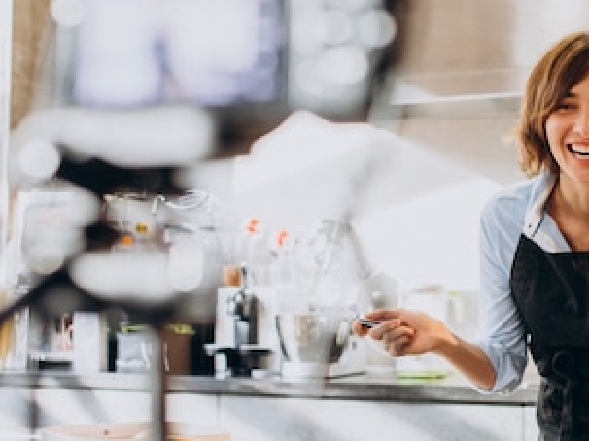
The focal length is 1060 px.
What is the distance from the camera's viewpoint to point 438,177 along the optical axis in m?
3.28

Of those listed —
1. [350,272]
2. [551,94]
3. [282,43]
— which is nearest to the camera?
[282,43]

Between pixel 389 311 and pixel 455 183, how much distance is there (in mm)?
1962

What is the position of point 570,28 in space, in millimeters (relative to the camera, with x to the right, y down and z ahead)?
(733, -514, 2788)

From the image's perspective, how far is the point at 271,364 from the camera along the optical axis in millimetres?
3243

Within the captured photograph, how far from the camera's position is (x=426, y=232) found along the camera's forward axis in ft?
10.9

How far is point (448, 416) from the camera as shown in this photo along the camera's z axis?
2.61 m

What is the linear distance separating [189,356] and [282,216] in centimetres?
320

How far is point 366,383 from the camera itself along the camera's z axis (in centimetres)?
271

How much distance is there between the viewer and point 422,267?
3.32m

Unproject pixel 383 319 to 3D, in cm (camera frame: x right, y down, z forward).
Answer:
(11, 13, 134)

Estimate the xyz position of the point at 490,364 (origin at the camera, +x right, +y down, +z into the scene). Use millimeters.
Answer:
(335, 246, 1783)

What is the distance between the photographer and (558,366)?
5.91 feet

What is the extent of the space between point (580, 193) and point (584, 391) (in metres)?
0.35

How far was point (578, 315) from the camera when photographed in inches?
70.3

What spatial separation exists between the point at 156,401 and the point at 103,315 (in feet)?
0.09

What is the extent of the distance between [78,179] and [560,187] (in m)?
1.70

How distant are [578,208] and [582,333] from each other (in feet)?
0.77

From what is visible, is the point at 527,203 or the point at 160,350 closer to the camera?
the point at 160,350

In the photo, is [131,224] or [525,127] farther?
[525,127]

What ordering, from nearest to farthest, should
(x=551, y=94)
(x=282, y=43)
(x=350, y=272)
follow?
(x=282, y=43)
(x=551, y=94)
(x=350, y=272)

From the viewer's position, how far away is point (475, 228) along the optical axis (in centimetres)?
327

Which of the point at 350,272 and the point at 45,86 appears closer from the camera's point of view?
the point at 45,86
